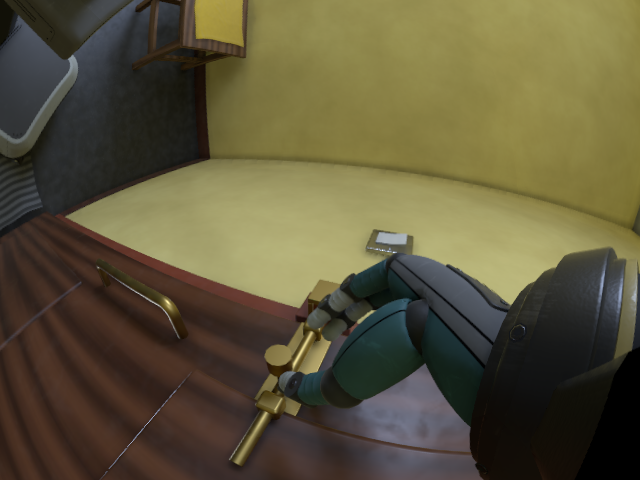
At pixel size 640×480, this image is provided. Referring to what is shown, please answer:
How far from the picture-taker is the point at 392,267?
0.350 feet

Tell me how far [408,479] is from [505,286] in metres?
0.366

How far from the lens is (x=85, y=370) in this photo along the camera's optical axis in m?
0.152

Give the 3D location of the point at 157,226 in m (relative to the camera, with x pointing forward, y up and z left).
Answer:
(0.548, 0.034, 0.407)

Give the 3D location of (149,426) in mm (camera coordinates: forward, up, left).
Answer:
(123, -139, 127)

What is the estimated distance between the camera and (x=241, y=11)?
840 mm

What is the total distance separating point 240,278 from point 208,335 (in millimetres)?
160

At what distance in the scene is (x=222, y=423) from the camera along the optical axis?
14.0 cm

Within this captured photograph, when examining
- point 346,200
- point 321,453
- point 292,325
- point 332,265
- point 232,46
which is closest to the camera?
point 321,453

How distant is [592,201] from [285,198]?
145.8cm

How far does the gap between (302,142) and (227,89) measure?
0.560 metres

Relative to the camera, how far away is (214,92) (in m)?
1.218

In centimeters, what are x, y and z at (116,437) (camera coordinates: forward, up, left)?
(10.9, -15.3, 15.8)

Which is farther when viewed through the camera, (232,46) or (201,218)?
(232,46)

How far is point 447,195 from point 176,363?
87.3 cm

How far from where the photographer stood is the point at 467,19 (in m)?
0.656

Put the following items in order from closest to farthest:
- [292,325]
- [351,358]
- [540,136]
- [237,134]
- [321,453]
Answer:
1. [351,358]
2. [321,453]
3. [292,325]
4. [540,136]
5. [237,134]

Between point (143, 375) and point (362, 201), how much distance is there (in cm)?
64.2

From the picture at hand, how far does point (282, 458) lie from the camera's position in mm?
121

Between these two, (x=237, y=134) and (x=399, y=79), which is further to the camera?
(x=237, y=134)

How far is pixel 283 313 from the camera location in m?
0.307

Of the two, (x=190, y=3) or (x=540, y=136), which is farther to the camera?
(x=540, y=136)

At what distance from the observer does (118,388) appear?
0.149 m
